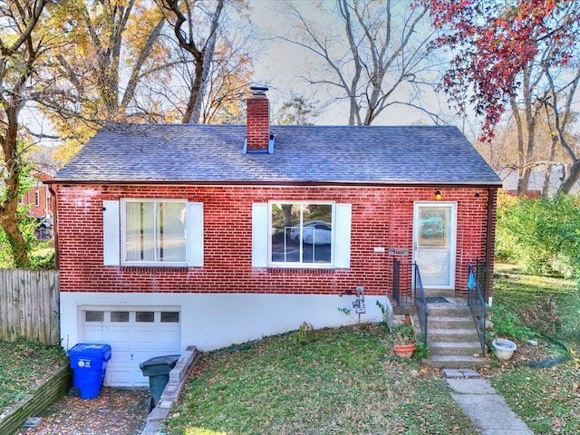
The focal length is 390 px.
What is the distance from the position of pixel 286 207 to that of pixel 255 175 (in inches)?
38.6

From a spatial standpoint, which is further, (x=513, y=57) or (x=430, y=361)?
(x=430, y=361)

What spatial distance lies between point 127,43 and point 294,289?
59.1 ft

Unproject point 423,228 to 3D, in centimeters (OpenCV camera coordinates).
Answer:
(293, 25, 861)

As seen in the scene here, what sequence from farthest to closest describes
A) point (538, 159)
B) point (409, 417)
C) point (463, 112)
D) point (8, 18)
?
point (538, 159) → point (8, 18) → point (463, 112) → point (409, 417)

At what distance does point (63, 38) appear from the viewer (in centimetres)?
1177

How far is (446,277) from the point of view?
8680 millimetres

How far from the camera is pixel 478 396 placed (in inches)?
233

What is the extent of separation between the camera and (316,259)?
344 inches

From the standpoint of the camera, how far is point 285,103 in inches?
881

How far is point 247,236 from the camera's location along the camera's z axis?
862 centimetres

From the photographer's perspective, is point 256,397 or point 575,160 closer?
point 256,397

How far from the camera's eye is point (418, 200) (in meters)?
8.48

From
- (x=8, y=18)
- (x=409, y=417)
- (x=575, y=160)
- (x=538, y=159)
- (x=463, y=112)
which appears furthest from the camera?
(x=538, y=159)

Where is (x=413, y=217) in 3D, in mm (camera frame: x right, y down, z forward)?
(2682, -10, 8523)

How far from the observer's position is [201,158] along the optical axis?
30.7ft

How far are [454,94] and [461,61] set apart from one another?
0.53m

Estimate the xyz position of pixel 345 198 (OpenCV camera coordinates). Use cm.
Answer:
(121, -42, 854)

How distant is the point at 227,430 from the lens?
17.3 feet

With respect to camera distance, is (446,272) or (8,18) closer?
(446,272)

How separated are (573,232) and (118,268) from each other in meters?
12.0

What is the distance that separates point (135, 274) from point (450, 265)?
6937 millimetres

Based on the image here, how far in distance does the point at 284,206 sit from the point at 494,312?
518 centimetres
